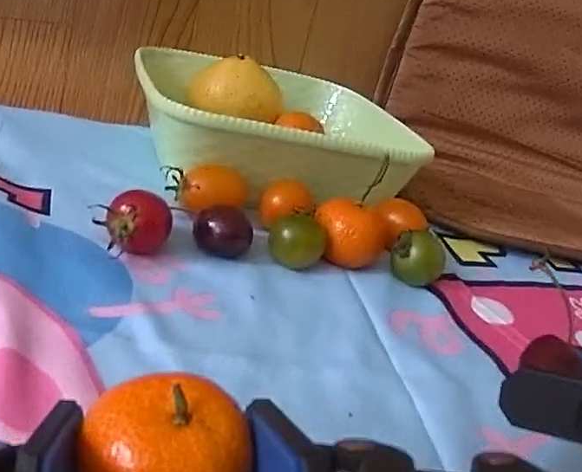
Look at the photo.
Less than 30 cm from the camera: is that where the orange mandarin seen at x=164, y=455 is? Answer: Yes
Find the distance between point x=112, y=455 and the camera. Give it in centimetres. Number only. Answer: 12.4
Depth-wise, the brown cushion seen at x=548, y=85 or the pale green bowl seen at x=383, y=150: which comes first? Answer: pale green bowl
Check whether the distance from the camera to point x=98, y=203 is below 51 cm. Answer: Yes
What depth would a depth sensor at the camera report for point x=222, y=223 (centimetres)? Number only. Answer: 29.9
What's the distance to point x=30, y=32 from the camera position (centimetres)? Number only. Answer: 43.1
